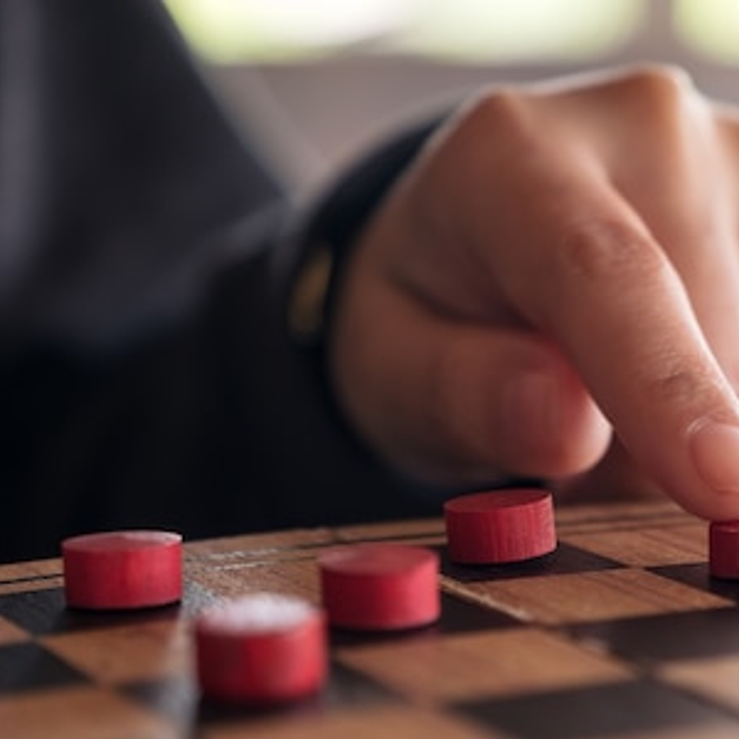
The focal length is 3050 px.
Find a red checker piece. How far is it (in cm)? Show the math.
Pixel: (259, 649)
Edges: (198, 656), (323, 644)
Apparent size = sqrt((323 - 198)^2 + (656 - 644)^2) = 126 px
Real size ≈ 2.0 cm
Distance from the camera = focal length * real size / apparent size = 3050 * 2.0 / 126 = 48.4 cm
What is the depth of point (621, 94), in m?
0.72
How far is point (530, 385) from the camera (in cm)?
69.0
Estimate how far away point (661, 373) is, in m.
0.62
